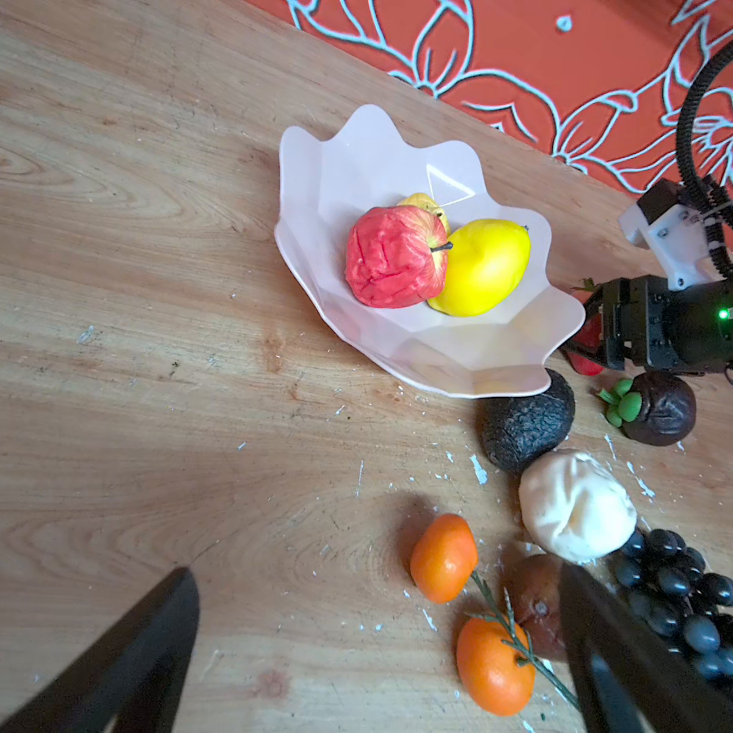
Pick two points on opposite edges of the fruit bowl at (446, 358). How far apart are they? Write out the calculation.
Actual size ≈ 23.8 cm
Edge pixels: (287, 129), (549, 380)
Apparent size = √((549 − 287)² + (380 − 129)²) = 363 px
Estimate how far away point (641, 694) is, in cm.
6.8
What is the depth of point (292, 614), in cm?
20.8
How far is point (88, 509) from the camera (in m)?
0.195
